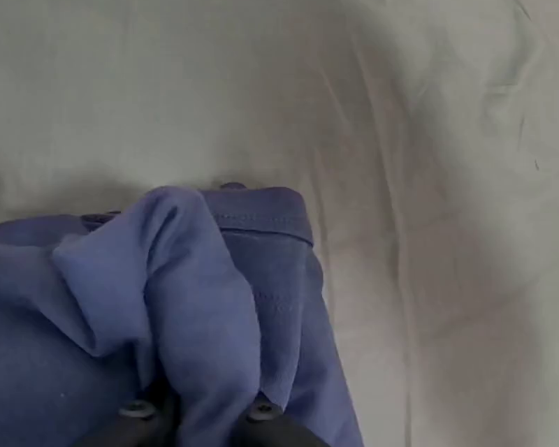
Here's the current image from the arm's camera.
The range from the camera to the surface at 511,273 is 19.0 cm.
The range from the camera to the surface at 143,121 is 14.4 cm.
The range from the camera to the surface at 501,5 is 28.5 cm.
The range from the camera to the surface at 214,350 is 10.1 cm.
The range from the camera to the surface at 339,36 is 19.3 cm.
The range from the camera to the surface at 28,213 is 11.9 cm.
